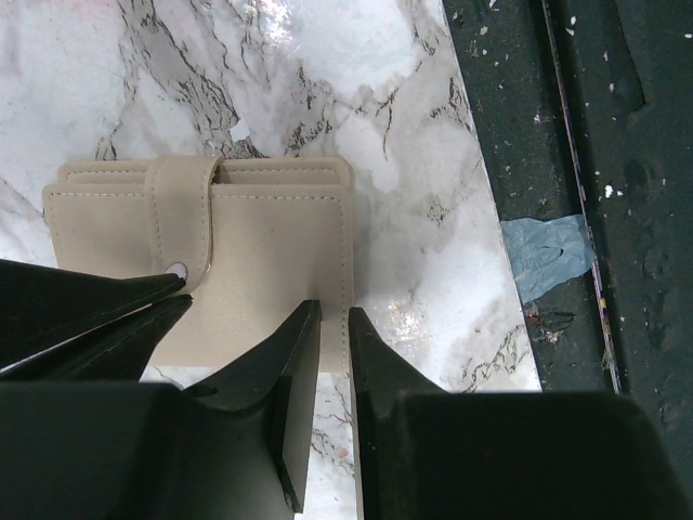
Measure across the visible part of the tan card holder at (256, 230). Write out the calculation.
Physical span ≈ 10.3 cm
Opposite edges: (58, 262), (352, 265)
Span in the image = √((352 − 58)² + (265 − 262)²) = 294 px
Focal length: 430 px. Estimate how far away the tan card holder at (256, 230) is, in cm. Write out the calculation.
Distance = focal length × physical span ÷ span in the image = 430 × 10.3 ÷ 294 = 15.1 cm
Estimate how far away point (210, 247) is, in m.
0.141
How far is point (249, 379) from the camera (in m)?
0.082
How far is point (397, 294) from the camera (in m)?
0.158
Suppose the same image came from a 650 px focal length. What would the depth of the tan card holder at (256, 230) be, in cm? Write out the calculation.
Distance = focal length × physical span ÷ span in the image = 650 × 10.3 ÷ 294 = 22.8 cm
